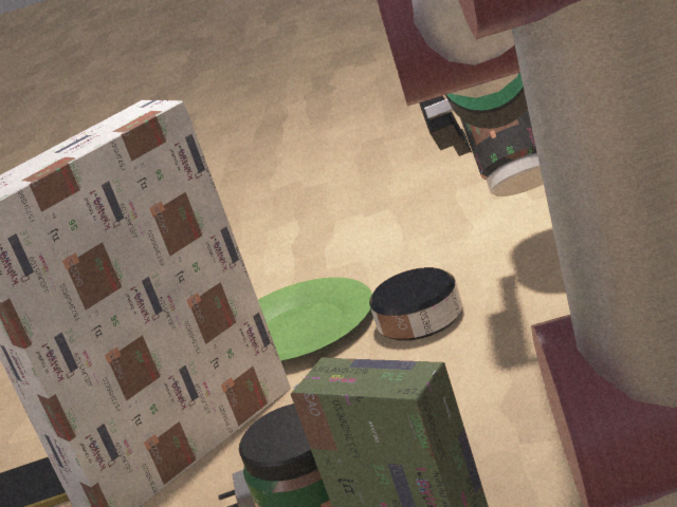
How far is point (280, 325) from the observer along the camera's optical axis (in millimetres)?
1154

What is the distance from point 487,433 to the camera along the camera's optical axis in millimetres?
890

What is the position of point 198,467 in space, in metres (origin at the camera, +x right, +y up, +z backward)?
(-0.120, -0.184, -0.971)

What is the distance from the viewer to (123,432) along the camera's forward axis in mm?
923

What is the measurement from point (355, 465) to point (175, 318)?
1.052 ft

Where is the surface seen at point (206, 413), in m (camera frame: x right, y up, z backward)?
(-0.114, -0.139, -0.979)

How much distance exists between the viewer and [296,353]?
1073 millimetres

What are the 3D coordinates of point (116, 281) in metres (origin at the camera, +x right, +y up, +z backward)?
(-0.177, -0.022, -0.903)

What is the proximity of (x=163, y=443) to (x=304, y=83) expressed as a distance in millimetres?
1108

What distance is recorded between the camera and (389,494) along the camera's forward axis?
0.669 m

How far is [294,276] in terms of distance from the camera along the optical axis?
1.262 meters

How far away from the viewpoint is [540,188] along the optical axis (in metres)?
1.276

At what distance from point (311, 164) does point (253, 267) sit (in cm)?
30.3

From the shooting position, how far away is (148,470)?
0.944 m

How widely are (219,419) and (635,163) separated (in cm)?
61.7

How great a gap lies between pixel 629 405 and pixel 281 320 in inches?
25.85

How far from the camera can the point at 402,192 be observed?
4.546ft

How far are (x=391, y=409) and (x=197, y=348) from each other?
36.6cm
